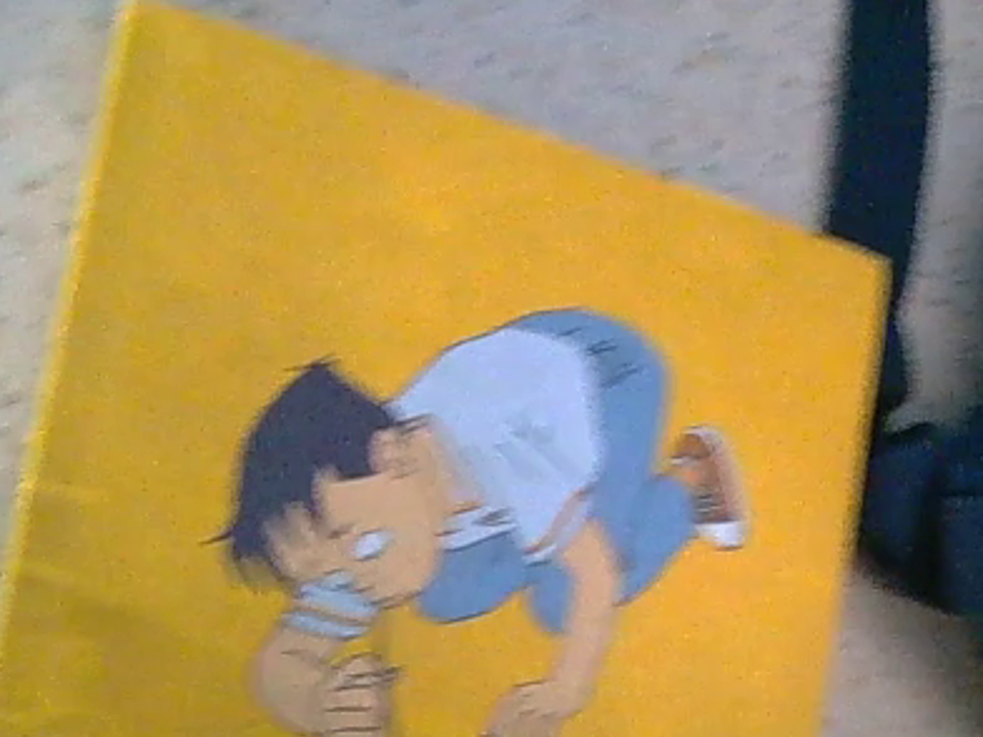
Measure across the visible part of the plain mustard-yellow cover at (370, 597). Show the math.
Physical size ≈ 14.2 cm
Opposite edges: (17, 538), (823, 674)
Size in pixels = √((823 - 17)² + (674 - 538)²) = 817 px
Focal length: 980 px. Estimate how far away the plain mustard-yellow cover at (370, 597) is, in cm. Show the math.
Distance = focal length · physical size / size in pixels = 980 · 14.2 / 817 = 17.0 cm
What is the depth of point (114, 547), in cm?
14.1
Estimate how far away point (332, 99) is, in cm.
15.4
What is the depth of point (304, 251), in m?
0.152
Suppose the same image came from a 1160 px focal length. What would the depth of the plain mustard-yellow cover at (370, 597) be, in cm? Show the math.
Distance = focal length · physical size / size in pixels = 1160 · 14.2 / 817 = 20.2 cm
